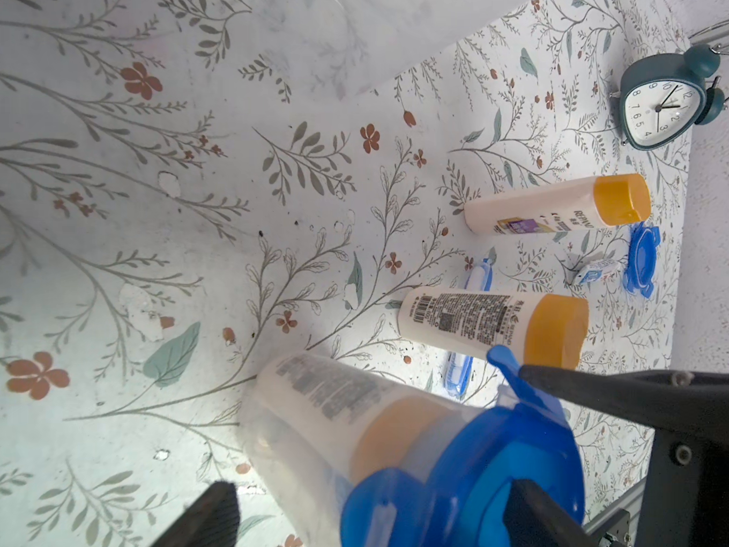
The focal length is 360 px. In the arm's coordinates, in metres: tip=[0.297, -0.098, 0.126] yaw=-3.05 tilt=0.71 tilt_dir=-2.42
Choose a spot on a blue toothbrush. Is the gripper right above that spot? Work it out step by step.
Blue toothbrush: at (456, 372)
Going straight down, the gripper lands at: (381, 499)
Offset right in the picture ≈ 0.159 m
Offset up in the picture ≈ -0.022 m (measured in the arm's xy plane; from this camera angle, the point appears above the landing spot)
Picture right, in the arm's axes = (cos(yaw), sin(yaw)) = (cos(-3.05), sin(-3.05)) = (-0.996, -0.091)
Picture up, in the arm's axes = (-sin(yaw), cos(yaw)) = (0.091, -0.996)
Move = offset right · picture right + offset up · picture up = 0.159 · (-0.996, -0.091) + (-0.022) · (0.091, -0.996) = (-0.160, 0.007) m
Goal = tip + move = (0.297, -0.098) + (-0.160, 0.007) = (0.137, -0.091) m
Length of the move = √((-0.160)² + 0.007²) = 0.160 m
Lined up (within 0.02 m)? 0.160 ≥ 0.02, so no
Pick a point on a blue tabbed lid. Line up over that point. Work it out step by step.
Blue tabbed lid: at (454, 511)
Going straight down, the gripper lands at: (381, 499)
Offset right in the picture ≈ 0.009 m
Offset up in the picture ≈ 0.002 m
Picture right, in the arm's axes = (cos(yaw), sin(yaw)) = (cos(-3.05), sin(-3.05)) = (-0.996, -0.091)
Picture up, in the arm's axes = (-sin(yaw), cos(yaw)) = (0.091, -0.996)
Move = offset right · picture right + offset up · picture up = 0.009 · (-0.996, -0.091) + 0.002 · (0.091, -0.996) = (-0.009, -0.003) m
Goal = tip + move = (0.297, -0.098) + (-0.009, -0.003) = (0.288, -0.101) m
Length of the move = √((-0.009)² + (-0.003)²) = 0.009 m
Already lined up (within 0.02 m)? 0.009 < 0.02, so yes
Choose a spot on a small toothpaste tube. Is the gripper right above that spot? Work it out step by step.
Small toothpaste tube: at (595, 270)
Going straight down, the gripper lands at: (381, 499)
Offset right in the picture ≈ 0.382 m
Offset up in the picture ≈ 0.052 m
Picture right, in the arm's axes = (cos(yaw), sin(yaw)) = (cos(-3.05), sin(-3.05)) = (-0.996, -0.091)
Picture up, in the arm's axes = (-sin(yaw), cos(yaw)) = (0.091, -0.996)
Move = offset right · picture right + offset up · picture up = 0.382 · (-0.996, -0.091) + 0.052 · (0.091, -0.996) = (-0.376, -0.087) m
Goal = tip + move = (0.297, -0.098) + (-0.376, -0.087) = (-0.079, -0.185) m
Length of the move = √((-0.376)² + (-0.087)²) = 0.386 m
Lined up (within 0.02 m)? 0.386 ≥ 0.02, so no
